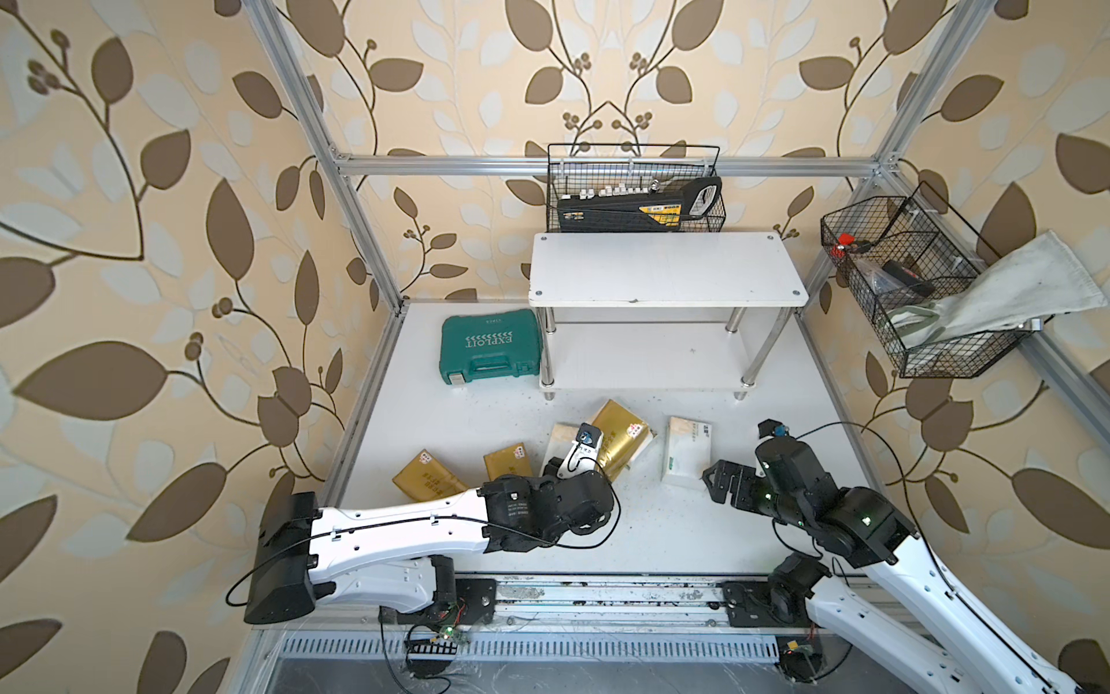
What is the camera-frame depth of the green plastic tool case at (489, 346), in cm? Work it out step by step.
True size ≈ 18.0 cm
Edge pixels: (486, 313), (492, 380)
Apparent size = sqrt((492 - 486)^2 + (380 - 313)^2) = 67 px
Focal length ≈ 430 px
Depth = focal length * true size / apparent size = 430 * 18.0 / 67 = 115.5 cm
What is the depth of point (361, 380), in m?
1.117
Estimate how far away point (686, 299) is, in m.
0.756
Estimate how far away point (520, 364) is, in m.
1.034
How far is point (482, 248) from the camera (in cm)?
112.2
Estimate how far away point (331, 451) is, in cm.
97.4
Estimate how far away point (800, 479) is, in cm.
54.2
